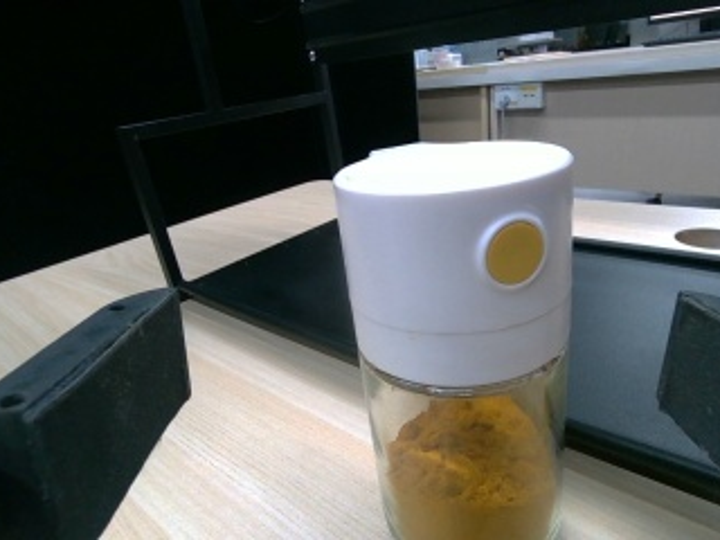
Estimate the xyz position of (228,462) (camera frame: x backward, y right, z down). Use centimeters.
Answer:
(-22.9, -6.1, 9.0)

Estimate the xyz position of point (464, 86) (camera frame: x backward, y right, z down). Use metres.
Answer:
(-1.745, 0.377, -0.660)

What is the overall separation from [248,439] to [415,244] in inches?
6.64

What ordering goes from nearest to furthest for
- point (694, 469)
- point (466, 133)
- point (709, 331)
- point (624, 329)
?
point (709, 331) → point (694, 469) → point (624, 329) → point (466, 133)

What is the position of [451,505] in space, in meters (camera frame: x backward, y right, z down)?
(-0.144, 0.027, 0.070)

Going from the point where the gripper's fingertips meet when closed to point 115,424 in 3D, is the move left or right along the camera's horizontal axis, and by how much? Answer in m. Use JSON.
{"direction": "left", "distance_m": 0.048}

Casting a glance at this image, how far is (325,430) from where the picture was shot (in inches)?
9.37

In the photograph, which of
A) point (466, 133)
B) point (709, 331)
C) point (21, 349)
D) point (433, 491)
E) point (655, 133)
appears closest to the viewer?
point (709, 331)

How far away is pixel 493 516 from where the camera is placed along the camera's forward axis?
14.4 cm

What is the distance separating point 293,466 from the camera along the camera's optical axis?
0.719 feet

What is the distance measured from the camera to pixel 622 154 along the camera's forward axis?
1.540 meters

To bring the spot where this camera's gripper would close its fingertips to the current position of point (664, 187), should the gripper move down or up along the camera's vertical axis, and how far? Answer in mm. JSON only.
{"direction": "up", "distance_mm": 264}

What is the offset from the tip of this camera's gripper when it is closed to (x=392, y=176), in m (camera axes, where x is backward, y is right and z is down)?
(-0.013, -0.004, -0.030)

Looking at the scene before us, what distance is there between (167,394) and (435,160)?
88mm

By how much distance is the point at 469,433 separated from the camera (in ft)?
0.435

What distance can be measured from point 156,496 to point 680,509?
0.693 feet

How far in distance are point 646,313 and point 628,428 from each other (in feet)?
0.358

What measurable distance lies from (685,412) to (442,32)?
1.190ft

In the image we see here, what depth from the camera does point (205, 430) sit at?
0.251 m

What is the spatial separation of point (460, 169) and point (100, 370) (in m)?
0.090

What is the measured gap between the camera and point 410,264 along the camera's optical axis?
0.384 feet

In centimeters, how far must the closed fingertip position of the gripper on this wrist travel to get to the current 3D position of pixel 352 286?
2.9

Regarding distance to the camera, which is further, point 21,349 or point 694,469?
point 21,349

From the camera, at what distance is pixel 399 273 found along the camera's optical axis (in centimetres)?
12.0

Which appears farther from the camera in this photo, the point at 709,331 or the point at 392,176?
the point at 392,176

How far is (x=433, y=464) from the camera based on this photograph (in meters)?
0.140

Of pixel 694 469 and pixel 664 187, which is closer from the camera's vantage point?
pixel 694 469
